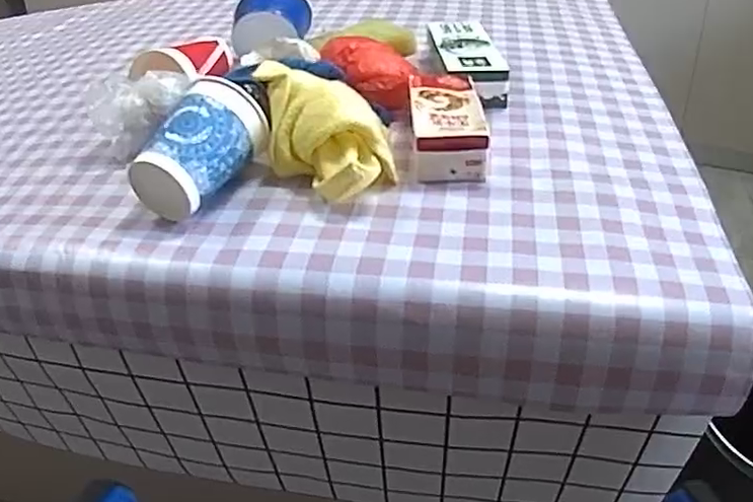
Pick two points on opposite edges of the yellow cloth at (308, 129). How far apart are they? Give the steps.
Actual size ≈ 7.8 cm
Opposite edges: (269, 136), (379, 118)
Size in the image = √((379 - 269)² + (136 - 118)²) = 111 px
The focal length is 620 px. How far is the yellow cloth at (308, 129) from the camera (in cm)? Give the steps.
Depth = focal length × actual size / size in the image = 620 × 7.8 / 111 = 43.6 cm
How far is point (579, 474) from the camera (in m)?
0.44
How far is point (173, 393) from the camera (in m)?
0.44
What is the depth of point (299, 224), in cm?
39.4
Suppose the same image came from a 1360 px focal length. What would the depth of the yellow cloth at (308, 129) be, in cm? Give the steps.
Depth = focal length × actual size / size in the image = 1360 × 7.8 / 111 = 95.6 cm
